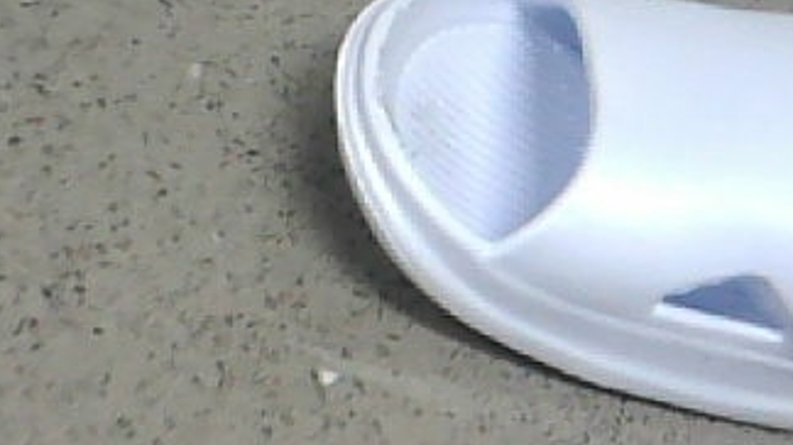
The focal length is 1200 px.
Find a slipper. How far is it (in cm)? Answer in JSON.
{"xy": [701, 206], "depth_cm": 24.2}
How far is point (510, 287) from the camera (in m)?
0.24
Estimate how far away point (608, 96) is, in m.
0.25
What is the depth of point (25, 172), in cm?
23.6
